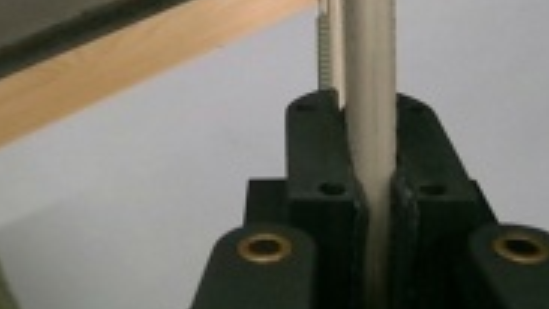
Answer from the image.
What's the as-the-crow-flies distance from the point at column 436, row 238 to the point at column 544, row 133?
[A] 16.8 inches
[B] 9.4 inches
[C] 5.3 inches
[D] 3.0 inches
[A] 16.8 inches
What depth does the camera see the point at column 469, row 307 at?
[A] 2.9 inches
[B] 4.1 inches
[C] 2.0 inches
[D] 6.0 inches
[A] 2.9 inches
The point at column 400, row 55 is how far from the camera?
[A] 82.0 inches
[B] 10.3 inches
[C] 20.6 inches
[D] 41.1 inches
[C] 20.6 inches
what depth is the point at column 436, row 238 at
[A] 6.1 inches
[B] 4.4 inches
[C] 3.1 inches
[C] 3.1 inches
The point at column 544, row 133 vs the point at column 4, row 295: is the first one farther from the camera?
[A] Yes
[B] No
[A] Yes
